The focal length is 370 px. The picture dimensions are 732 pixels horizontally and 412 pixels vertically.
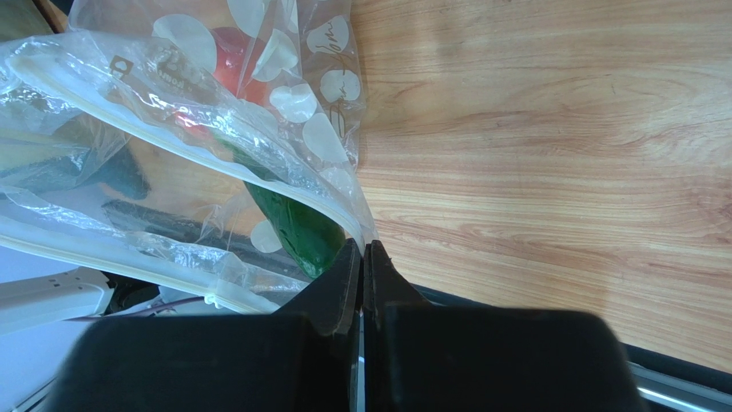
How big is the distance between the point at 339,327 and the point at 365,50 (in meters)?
0.225

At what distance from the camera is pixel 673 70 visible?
167 mm

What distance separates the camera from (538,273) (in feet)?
0.872

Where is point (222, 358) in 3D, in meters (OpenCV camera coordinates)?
(-0.012, 0.013, 0.032)

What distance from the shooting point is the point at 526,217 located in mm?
248

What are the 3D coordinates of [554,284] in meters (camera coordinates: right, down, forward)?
(0.139, 0.057, 0.264)

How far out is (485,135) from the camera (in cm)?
23.4

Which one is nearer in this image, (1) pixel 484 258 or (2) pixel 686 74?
(2) pixel 686 74

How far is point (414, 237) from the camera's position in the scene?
1.047 feet

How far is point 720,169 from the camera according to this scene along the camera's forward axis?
0.177m

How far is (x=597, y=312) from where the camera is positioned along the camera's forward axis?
25.5cm

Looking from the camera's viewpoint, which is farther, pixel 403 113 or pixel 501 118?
pixel 403 113

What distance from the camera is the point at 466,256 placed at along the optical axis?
29.6cm

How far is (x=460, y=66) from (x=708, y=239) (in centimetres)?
16.4

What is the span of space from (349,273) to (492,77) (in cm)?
16.4

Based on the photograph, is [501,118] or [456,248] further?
[456,248]

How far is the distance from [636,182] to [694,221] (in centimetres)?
3.4

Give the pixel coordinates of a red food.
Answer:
(236,55)
